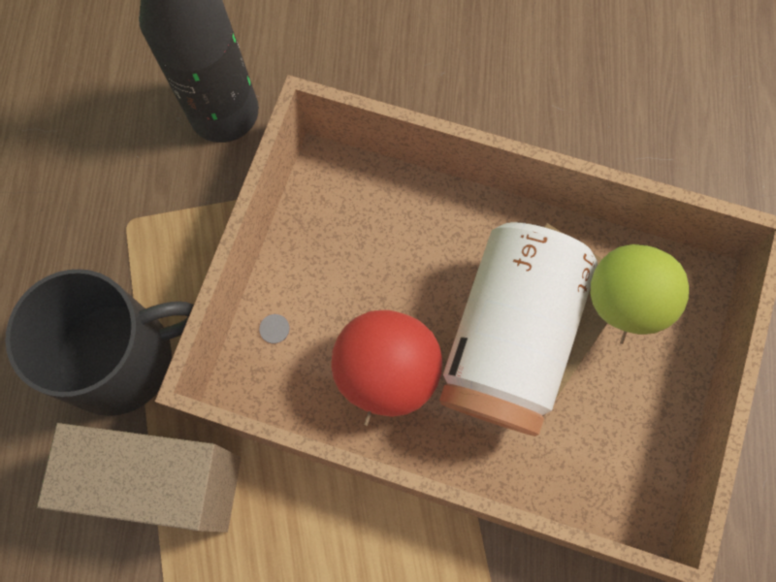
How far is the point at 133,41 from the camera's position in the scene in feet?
2.49

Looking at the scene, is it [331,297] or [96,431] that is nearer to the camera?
[96,431]

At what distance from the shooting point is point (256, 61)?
2.457ft

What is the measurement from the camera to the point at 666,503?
634 millimetres

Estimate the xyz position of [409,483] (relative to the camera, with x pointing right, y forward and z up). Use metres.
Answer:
(0.014, 0.572, -0.126)

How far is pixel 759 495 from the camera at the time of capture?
638mm

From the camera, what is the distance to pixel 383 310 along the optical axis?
2.032ft

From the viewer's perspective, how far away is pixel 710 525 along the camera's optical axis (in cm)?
56.0

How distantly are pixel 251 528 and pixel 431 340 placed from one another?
19.2cm

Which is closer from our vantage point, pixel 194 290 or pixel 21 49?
pixel 194 290

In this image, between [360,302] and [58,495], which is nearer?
[58,495]

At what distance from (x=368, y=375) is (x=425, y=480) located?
79 mm

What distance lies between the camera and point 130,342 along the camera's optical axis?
58.7cm

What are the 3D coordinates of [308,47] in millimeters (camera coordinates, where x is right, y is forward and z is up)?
(-68, 751, 210)

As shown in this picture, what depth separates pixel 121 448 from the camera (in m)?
0.57

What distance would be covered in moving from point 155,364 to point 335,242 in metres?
0.17

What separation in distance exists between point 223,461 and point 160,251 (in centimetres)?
19.4
